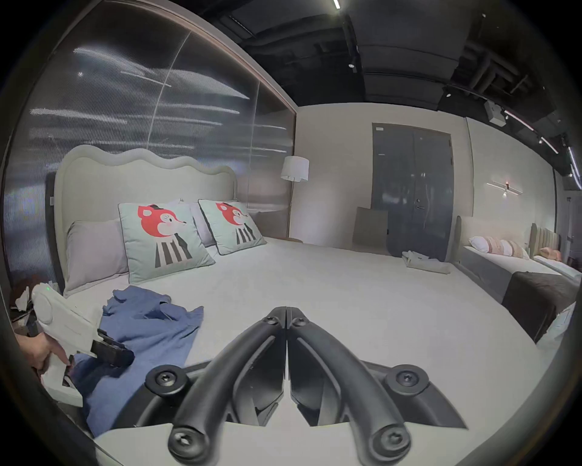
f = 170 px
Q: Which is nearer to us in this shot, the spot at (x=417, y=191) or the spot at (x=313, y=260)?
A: The spot at (x=313, y=260) sits closer.
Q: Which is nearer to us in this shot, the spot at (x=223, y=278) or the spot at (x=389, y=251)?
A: The spot at (x=223, y=278) sits closer.
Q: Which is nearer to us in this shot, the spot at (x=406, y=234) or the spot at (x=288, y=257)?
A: The spot at (x=288, y=257) sits closer.
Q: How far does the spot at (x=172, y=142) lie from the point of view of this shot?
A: That's 97.6 centimeters.
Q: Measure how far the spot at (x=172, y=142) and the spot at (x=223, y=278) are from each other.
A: Roughly 111.6 centimeters in a straight line.
